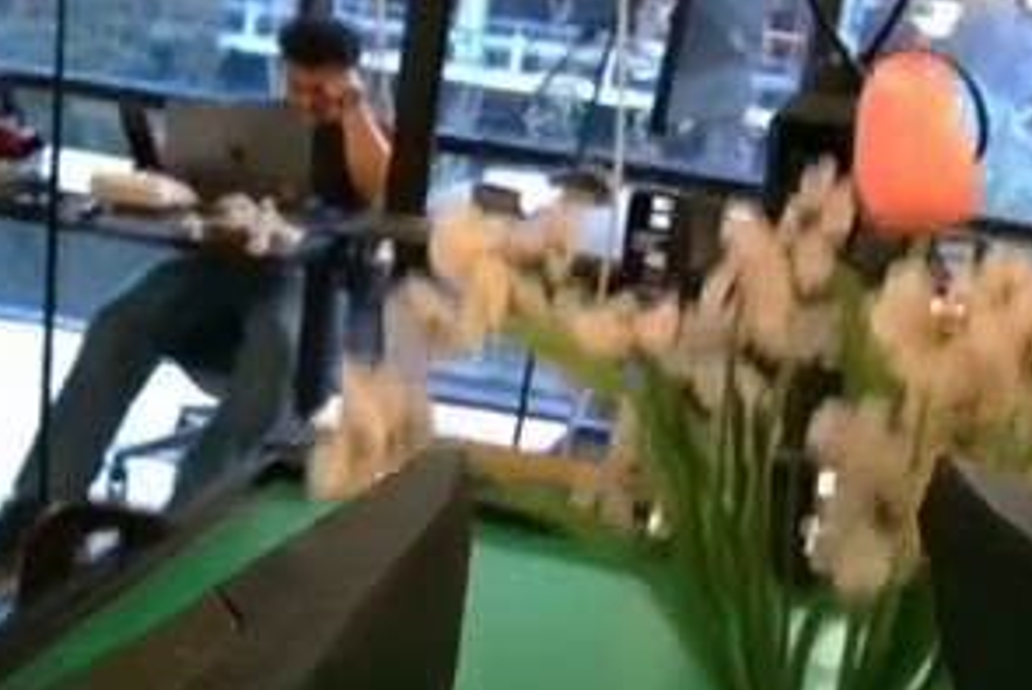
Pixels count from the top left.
Q: width of the pink tulip @ x=918, y=183?
A: 33 mm.
Q: Please estimate the real-world length of the pink tulip @ x=918, y=183, taking its longest visible dimension.
A: 52 mm.
Q: Depth reading at the pink tulip @ x=918, y=183?
A: 318 mm.
